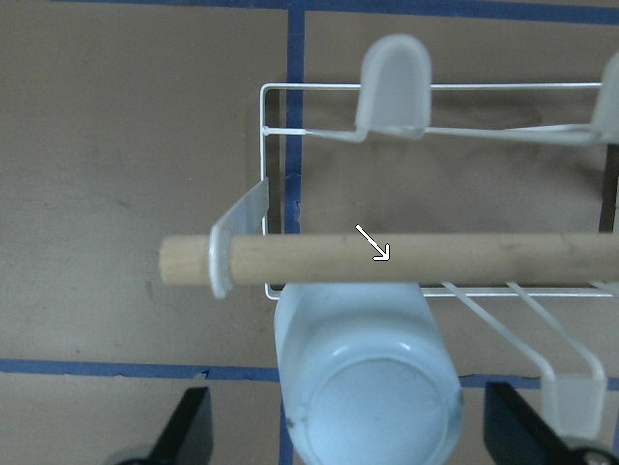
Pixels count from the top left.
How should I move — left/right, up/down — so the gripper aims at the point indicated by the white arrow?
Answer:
8 mm to the right, 55 mm up
